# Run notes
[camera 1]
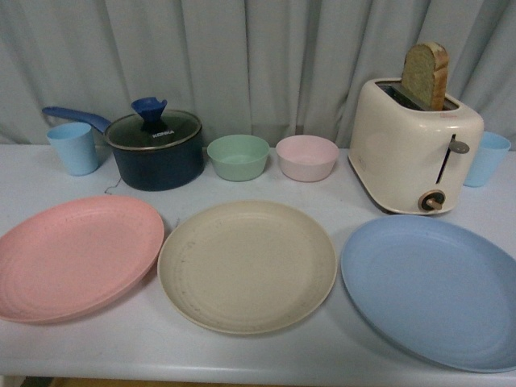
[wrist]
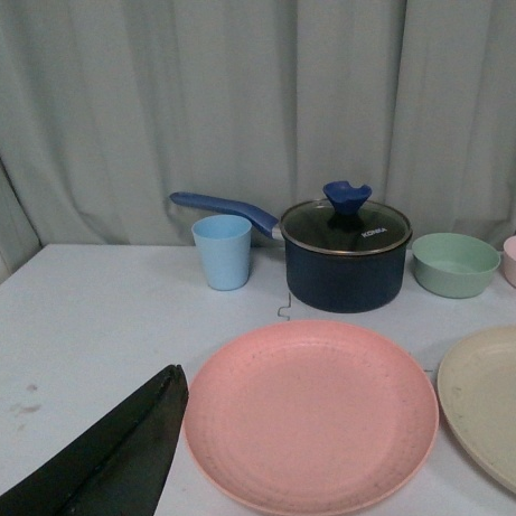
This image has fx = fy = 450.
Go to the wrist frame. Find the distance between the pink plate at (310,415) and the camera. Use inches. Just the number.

16.6

